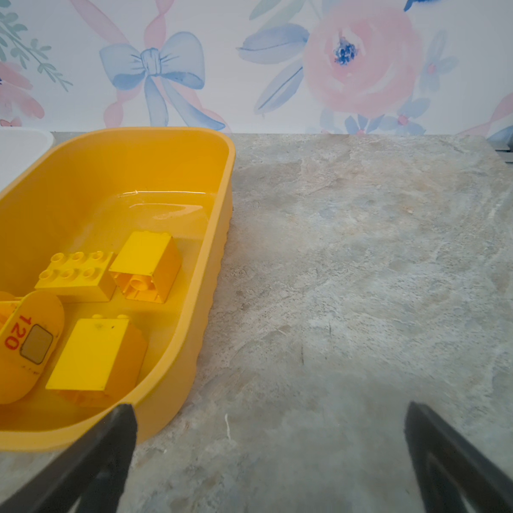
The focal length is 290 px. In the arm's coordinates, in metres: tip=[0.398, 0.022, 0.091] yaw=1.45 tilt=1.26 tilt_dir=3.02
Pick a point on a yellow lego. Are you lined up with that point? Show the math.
Yellow lego: at (145, 268)
Spot straight below the gripper: (273, 474)
Gap right in the image ≈ -0.085 m
Gap up in the image ≈ 0.105 m
Image right, in the arm's axes = (cos(yaw), sin(yaw)) = (cos(1.45), sin(1.45)) = (0.121, 0.993)
Image up, in the arm's axes = (-sin(yaw), cos(yaw)) = (-0.993, 0.121)
Move = gap right · image right + gap up · image up = -0.085 · (0.121, 0.993) + 0.105 · (-0.993, 0.121) = (-0.115, -0.072) m
Target = tip + move = (0.398, 0.022) + (-0.115, -0.072) = (0.283, -0.050) m
Distance to move = √((-0.115)² + (-0.072)²) = 0.136 m
Lined up (within 0.02 m)? 0.136 ≥ 0.02, so no
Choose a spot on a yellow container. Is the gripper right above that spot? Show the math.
Yellow container: at (119, 182)
Spot straight below the gripper: (273, 474)
Gap right in the image ≈ -0.154 m
Gap up in the image ≈ 0.233 m
Image right, in the arm's axes = (cos(yaw), sin(yaw)) = (cos(1.45), sin(1.45)) = (0.121, 0.993)
Image up, in the arm's axes = (-sin(yaw), cos(yaw)) = (-0.993, 0.121)
Move = gap right · image right + gap up · image up = -0.154 · (0.121, 0.993) + 0.233 · (-0.993, 0.121) = (-0.250, -0.125) m
Target = tip + move = (0.398, 0.022) + (-0.250, -0.125) = (0.148, -0.103) m
Distance to move = √((-0.250)² + (-0.125)²) = 0.280 m
Lined up (within 0.02 m)? 0.280 ≥ 0.02, so no
